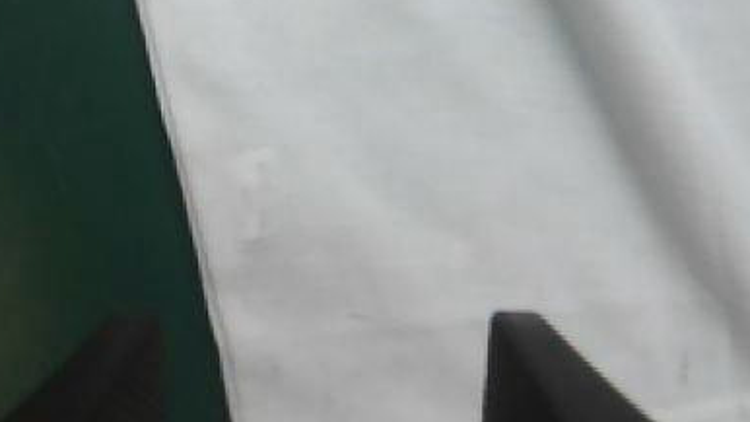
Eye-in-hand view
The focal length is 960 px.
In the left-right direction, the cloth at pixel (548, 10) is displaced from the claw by 5.4 centimetres to the right.
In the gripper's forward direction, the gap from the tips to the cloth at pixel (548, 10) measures 12.4 centimetres.
